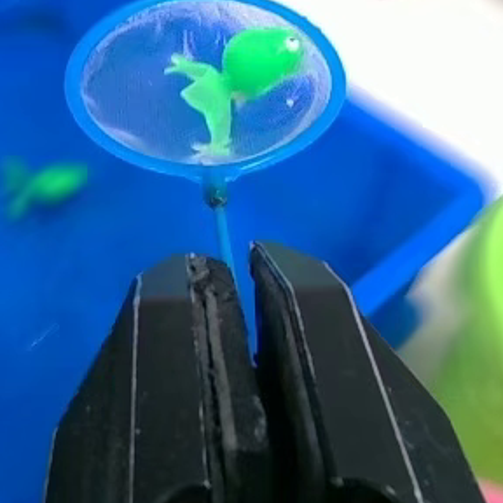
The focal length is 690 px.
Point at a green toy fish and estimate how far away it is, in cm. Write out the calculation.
Pixel: (262, 56)
Endpoints: (194, 108), (302, 54)
Apparent size = sqrt((302 - 194)^2 + (108 - 54)^2) = 121 px
True size ≈ 3.2 cm
Depth = focal length * true size / apparent size = 690 * 3.2 / 121 = 18.2 cm
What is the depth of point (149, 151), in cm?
17.3
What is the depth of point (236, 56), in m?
0.184
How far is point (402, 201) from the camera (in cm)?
24.4
